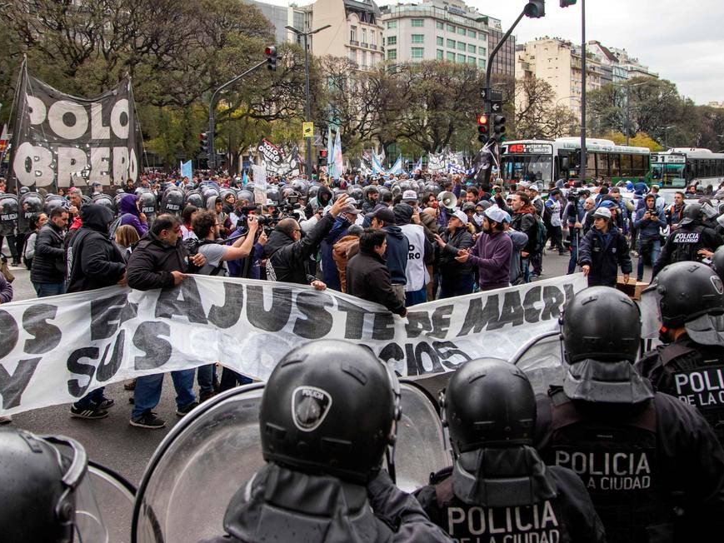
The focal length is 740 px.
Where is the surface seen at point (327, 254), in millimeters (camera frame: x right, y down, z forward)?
(-362, -181, 7863)

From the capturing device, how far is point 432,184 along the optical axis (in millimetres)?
17205

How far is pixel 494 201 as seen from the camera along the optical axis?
12856 millimetres

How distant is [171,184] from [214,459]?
20760mm

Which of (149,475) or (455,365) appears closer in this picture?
(149,475)

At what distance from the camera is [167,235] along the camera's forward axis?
6060mm

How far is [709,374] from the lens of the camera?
2971 mm

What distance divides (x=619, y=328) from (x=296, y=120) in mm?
42076

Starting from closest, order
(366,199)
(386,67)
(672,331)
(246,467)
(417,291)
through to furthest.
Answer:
(246,467), (672,331), (417,291), (366,199), (386,67)

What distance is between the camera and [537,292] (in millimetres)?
6877

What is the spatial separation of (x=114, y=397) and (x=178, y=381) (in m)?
1.10

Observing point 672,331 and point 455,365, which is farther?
point 455,365

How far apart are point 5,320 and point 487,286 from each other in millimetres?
4935

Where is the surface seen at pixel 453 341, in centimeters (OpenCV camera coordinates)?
(79, 60, 641)

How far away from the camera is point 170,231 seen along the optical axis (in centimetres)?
606

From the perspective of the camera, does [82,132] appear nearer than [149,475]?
No

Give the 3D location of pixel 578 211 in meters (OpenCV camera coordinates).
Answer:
(5.04, -1.38, 17.19)

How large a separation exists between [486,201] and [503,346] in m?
5.67

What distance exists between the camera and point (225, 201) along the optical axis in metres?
14.3

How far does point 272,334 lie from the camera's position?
20.0 ft

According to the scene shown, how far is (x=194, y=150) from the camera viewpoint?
42.8m

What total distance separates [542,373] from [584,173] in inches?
1047

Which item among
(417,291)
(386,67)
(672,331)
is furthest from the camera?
(386,67)
